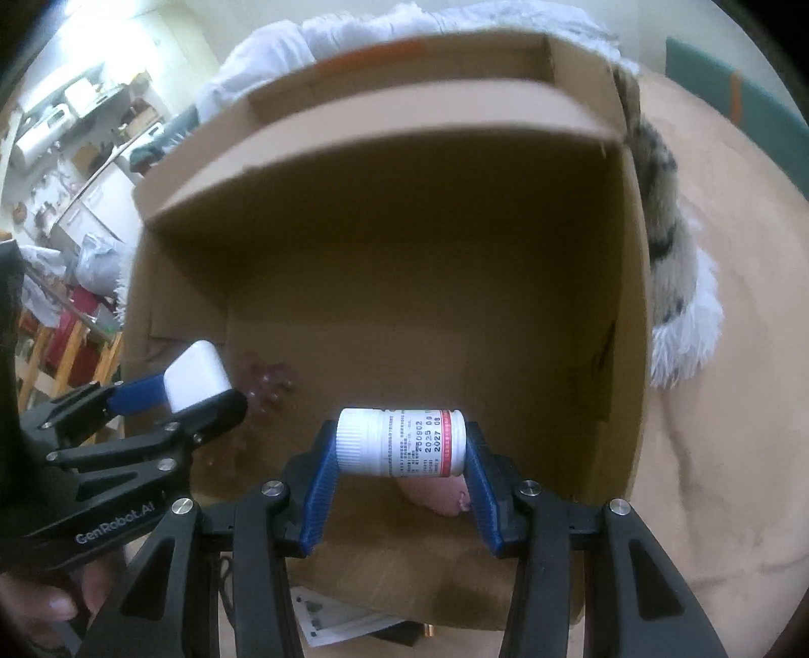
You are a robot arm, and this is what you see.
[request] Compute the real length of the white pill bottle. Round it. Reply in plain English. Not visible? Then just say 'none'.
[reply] Looks like 2 inches.
